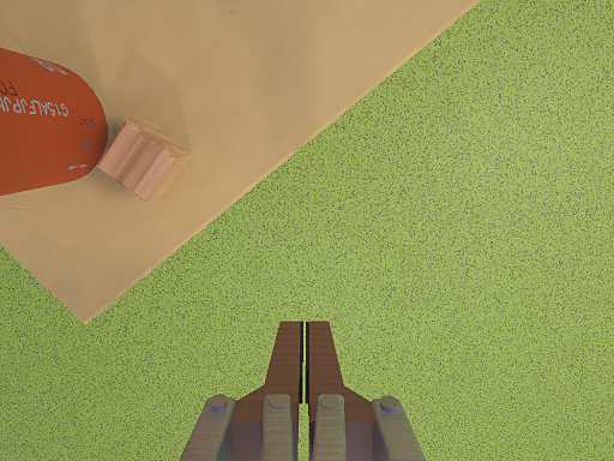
> In this picture, how far from the camera is the cube at x=143, y=159? Reply in plain English.
Around 0.150 m.
> Please tell me whether pixel x=304, y=70 or pixel x=432, y=115 is farther from the camera. Reply in plain English.
Pixel x=432, y=115 is more distant.
> what is distance of pixel x=211, y=210 to the camera
Reply in plain English.
Approximately 0.180 m.
> What distance separates pixel x=470, y=115 from the camera? Reply in plain English.
Estimated at 0.789 m.
> Please identify which of pixel x=313, y=304 and pixel x=173, y=43 is nearest the camera. Reply in plain English.
The closer one is pixel x=173, y=43.
